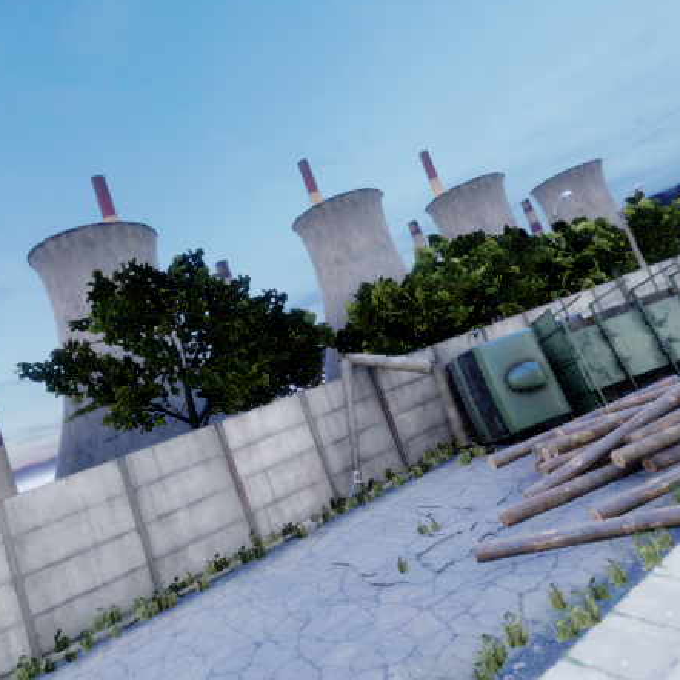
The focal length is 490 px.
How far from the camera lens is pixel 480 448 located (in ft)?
56.1

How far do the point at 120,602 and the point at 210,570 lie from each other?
7.61 feet

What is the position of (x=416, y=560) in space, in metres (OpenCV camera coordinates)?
(1.44, 4.30, 9.91)

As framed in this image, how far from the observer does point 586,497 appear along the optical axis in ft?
33.7

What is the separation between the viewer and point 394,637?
24.6ft

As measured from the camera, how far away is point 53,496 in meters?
11.9

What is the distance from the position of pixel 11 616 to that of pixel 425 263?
2052cm

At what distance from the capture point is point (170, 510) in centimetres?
1335

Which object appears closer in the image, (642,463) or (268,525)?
(642,463)

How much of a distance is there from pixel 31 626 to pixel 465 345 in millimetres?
16379

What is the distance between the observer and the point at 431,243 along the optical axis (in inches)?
1540

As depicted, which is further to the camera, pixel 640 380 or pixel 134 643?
pixel 640 380

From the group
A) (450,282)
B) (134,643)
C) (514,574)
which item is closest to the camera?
(514,574)

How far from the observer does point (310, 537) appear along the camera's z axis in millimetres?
13550

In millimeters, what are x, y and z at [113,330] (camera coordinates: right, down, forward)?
(-7380, -321, 15374)

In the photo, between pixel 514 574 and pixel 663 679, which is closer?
pixel 663 679

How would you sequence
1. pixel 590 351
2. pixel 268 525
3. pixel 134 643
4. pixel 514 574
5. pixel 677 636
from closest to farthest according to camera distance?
1. pixel 677 636
2. pixel 514 574
3. pixel 134 643
4. pixel 268 525
5. pixel 590 351

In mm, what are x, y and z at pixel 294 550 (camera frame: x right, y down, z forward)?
(-1232, 5465, 12949)

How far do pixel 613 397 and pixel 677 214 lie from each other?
47868 millimetres

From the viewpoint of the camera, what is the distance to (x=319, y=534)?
13553 millimetres

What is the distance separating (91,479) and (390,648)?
8.91 metres

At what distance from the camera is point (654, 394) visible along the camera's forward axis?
12.6 metres

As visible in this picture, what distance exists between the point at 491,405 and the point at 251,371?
8.31 m
